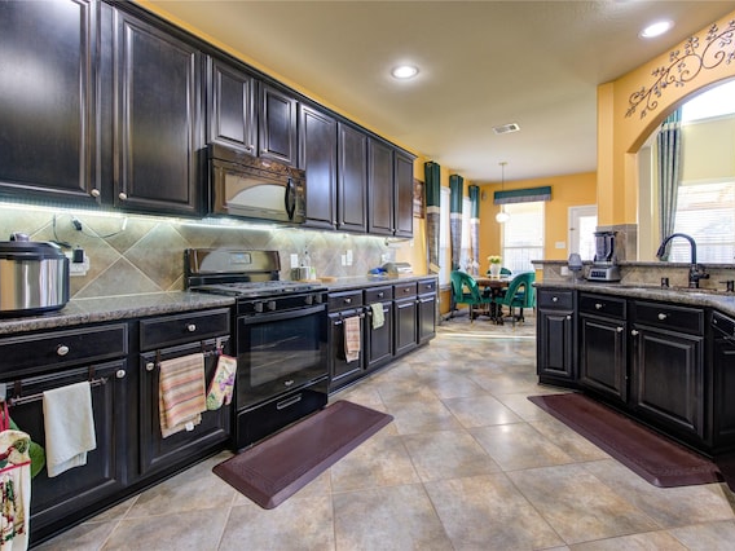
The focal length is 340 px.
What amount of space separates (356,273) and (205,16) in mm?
2656

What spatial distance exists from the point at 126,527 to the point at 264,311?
3.80ft

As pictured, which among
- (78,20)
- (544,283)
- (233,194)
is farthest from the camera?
(544,283)

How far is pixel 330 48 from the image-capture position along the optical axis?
2.62m

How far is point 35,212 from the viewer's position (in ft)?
5.70

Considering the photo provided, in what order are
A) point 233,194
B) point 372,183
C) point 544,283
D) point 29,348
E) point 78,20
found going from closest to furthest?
point 29,348 < point 78,20 < point 233,194 < point 544,283 < point 372,183

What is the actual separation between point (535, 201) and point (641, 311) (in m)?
5.56

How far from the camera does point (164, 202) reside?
78.1 inches

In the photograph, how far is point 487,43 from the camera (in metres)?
2.58

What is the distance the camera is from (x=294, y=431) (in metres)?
2.28

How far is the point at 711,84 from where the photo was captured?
7.85ft

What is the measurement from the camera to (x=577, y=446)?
2076 mm

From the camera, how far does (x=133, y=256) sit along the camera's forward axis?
2.09 meters

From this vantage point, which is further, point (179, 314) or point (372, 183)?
point (372, 183)

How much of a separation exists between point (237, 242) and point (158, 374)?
1.25 metres

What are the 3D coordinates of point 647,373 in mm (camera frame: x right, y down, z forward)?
(1838, 641, 2240)

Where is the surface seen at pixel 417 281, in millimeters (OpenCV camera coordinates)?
(589, 69, 4027)

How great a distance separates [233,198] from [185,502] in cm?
170

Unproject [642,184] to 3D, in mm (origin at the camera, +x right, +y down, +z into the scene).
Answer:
(2980, -988, 3700)

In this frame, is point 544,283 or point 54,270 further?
point 544,283

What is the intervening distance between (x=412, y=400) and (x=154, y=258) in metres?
2.15

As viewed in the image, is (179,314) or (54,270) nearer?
(54,270)

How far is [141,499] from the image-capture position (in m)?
1.63
